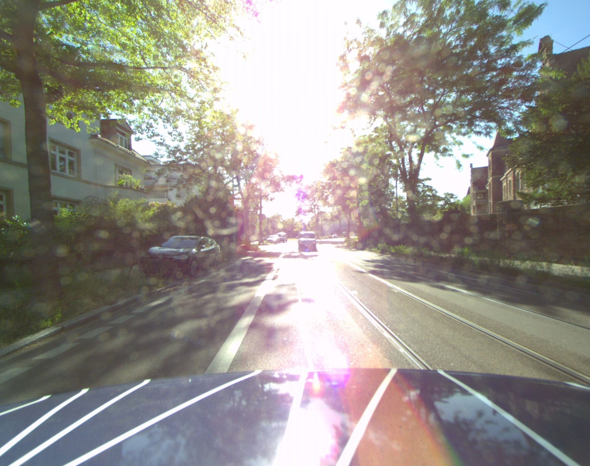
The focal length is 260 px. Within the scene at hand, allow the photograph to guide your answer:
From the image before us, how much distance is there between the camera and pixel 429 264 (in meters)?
12.8

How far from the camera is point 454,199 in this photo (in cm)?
7304

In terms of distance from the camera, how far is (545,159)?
1260cm

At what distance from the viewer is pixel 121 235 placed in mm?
13917

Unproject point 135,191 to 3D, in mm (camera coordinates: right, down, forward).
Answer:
(-12097, -3111, 20633)

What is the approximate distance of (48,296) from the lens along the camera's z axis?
5488 mm

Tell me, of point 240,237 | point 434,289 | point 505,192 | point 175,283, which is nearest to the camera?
point 434,289

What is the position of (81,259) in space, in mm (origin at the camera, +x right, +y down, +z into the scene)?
(-8174, 1031, 10461)

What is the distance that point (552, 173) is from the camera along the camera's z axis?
45.0 ft

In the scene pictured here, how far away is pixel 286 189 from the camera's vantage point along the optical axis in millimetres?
39342

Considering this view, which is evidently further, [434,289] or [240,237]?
[240,237]

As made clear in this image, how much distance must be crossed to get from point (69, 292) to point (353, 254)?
57.5 feet

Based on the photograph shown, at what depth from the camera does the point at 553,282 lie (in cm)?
715

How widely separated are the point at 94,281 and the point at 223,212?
2262 centimetres

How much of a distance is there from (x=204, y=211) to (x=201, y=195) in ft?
11.7

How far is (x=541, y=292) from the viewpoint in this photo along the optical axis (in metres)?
6.82

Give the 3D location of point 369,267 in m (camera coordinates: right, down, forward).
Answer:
(3.61, 1.69, 12.57)

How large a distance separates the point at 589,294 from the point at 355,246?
941 inches

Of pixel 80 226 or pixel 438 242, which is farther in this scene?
pixel 438 242

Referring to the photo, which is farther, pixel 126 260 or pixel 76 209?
pixel 126 260

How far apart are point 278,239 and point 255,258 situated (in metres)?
25.7

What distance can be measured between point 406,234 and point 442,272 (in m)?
13.9

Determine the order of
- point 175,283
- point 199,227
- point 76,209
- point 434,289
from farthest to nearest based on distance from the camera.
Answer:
1. point 199,227
2. point 76,209
3. point 175,283
4. point 434,289
